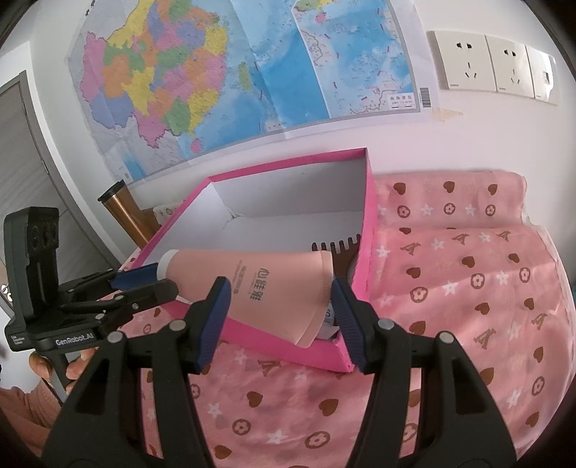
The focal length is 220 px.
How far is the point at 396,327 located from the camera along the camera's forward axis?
0.071 m

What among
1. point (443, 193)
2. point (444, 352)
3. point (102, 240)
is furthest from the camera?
point (102, 240)

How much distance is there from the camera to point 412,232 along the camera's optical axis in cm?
27.3

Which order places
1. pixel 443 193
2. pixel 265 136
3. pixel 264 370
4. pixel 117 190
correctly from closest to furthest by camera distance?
1. pixel 264 370
2. pixel 443 193
3. pixel 265 136
4. pixel 117 190

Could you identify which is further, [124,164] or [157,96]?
[124,164]

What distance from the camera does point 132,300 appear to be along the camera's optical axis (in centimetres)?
12.9

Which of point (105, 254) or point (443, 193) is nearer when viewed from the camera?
point (443, 193)

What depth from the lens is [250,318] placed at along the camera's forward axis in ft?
0.440

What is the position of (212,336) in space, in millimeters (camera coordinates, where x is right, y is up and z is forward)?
(-27, -45, 80)

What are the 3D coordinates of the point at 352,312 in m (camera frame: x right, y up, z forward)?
(0.030, -0.036, 0.084)

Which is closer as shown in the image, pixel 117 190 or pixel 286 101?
pixel 286 101

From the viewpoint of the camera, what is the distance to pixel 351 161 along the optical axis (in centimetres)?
27.6

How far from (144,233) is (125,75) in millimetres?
416

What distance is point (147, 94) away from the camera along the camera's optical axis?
0.360 metres

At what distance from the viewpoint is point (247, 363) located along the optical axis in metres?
0.214

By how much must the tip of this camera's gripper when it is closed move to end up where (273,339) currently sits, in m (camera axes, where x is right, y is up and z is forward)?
(-0.006, -0.047, 0.019)

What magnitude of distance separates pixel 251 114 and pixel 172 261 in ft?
0.858

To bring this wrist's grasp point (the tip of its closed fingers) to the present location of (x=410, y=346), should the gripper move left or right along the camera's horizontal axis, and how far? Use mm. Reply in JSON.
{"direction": "right", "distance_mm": 45}

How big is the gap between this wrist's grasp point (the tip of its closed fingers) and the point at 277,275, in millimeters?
7

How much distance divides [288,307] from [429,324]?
6.42 inches

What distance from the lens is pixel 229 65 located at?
27.4 cm

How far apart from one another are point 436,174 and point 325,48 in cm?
23.4

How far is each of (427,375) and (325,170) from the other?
0.930 feet

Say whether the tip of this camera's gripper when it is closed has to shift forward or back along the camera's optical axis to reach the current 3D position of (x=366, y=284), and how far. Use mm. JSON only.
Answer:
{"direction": "forward", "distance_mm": 72}

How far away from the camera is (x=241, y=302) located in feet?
0.454

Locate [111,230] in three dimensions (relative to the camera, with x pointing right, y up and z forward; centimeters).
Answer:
(-106.7, -3.0, 110.6)

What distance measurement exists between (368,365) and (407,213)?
11.37 inches
